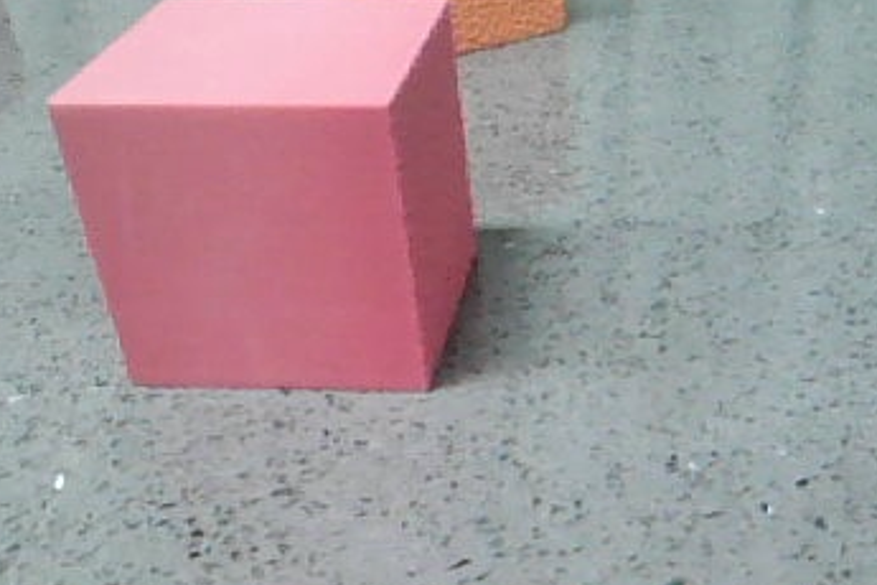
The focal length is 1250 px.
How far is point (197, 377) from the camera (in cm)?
25.4
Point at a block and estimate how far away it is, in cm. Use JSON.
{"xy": [263, 148], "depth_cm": 22.4}
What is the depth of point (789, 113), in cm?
36.4
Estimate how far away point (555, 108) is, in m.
0.373
